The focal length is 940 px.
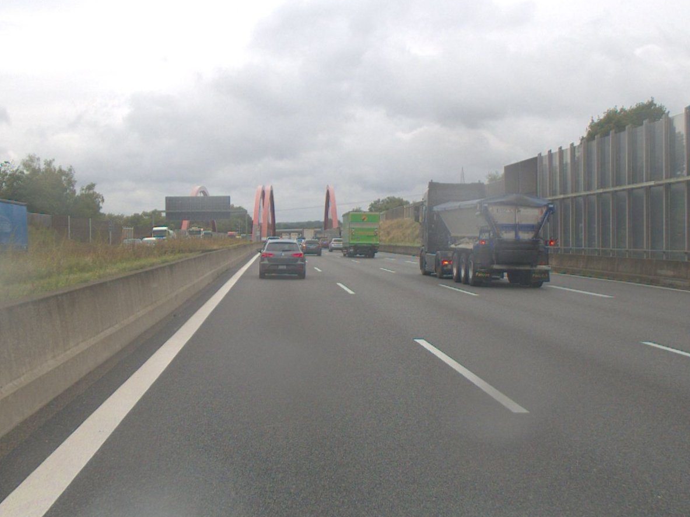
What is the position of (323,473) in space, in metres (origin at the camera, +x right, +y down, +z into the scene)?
(-0.14, 1.35, 6.24)

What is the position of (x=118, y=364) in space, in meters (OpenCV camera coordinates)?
(-2.72, 1.21, 11.22)

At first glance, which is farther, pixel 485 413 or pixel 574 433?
pixel 485 413

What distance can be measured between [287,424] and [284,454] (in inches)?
43.1

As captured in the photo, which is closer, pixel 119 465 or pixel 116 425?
pixel 119 465

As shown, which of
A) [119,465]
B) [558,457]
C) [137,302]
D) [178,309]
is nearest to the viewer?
[119,465]

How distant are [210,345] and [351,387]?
13.0 ft

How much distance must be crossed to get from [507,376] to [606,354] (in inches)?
107

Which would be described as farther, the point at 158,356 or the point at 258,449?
the point at 158,356

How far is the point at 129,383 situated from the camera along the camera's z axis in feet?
31.6

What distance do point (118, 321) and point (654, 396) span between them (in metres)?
6.98

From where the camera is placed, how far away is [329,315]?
732 inches

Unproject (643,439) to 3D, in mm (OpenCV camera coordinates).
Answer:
(2311, 1334, 7466)

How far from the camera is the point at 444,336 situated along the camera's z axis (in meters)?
14.8

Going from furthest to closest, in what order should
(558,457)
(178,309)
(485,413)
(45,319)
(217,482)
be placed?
1. (178,309)
2. (45,319)
3. (485,413)
4. (558,457)
5. (217,482)

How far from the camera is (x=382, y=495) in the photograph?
18.8ft

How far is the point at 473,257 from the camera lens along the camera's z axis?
105 ft

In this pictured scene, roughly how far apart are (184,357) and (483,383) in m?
4.04

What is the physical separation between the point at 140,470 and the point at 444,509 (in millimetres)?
2067

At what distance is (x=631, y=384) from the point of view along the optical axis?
33.6 feet

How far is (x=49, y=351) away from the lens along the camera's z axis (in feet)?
29.1

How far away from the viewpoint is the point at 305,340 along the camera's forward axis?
46.5 feet

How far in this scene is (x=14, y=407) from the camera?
7359 mm
